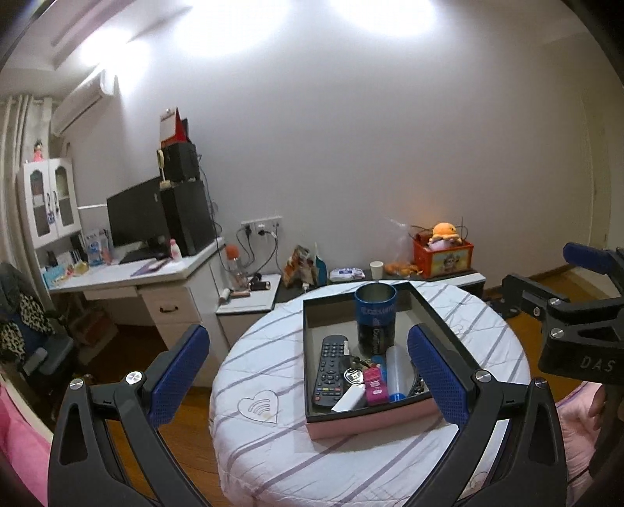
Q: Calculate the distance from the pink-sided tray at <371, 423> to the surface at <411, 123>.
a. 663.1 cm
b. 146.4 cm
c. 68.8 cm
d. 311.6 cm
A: b. 146.4 cm
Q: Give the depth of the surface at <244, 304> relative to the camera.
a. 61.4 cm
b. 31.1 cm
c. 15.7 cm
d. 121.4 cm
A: d. 121.4 cm
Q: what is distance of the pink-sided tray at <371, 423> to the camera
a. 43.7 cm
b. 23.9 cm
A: b. 23.9 cm
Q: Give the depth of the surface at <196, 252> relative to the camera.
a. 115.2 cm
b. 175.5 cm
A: a. 115.2 cm
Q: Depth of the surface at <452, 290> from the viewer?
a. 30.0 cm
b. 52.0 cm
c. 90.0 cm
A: b. 52.0 cm
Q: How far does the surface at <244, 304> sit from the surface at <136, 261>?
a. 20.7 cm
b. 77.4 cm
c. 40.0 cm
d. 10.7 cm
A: b. 77.4 cm
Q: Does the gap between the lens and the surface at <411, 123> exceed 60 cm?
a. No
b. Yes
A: b. Yes
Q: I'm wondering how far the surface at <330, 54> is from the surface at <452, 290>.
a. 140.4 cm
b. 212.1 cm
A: a. 140.4 cm
